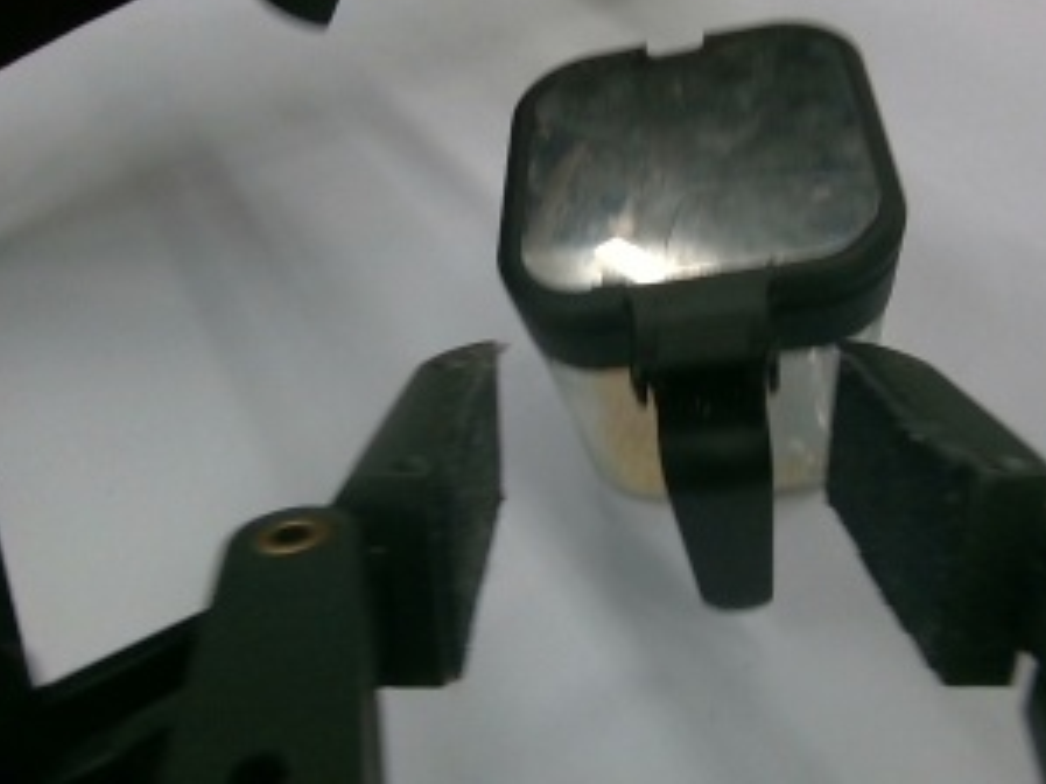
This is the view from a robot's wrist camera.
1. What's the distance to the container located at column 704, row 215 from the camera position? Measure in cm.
13.6 cm
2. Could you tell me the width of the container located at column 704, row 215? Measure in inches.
2.3 in
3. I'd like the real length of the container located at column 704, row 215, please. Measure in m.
0.107 m
